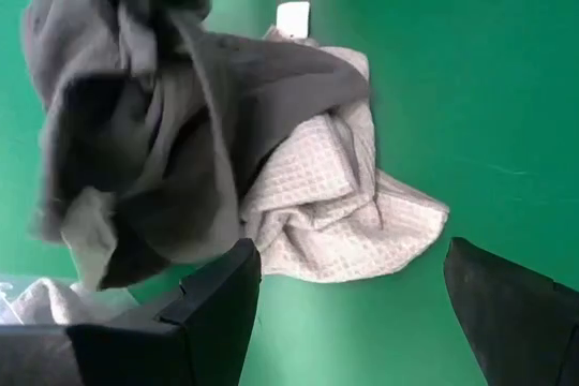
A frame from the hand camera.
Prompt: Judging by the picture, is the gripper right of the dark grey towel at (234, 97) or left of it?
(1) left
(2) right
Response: 2

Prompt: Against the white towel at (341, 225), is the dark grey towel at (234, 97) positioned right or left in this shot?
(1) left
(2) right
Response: 1

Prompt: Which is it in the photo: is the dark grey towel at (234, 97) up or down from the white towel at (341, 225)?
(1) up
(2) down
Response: 1

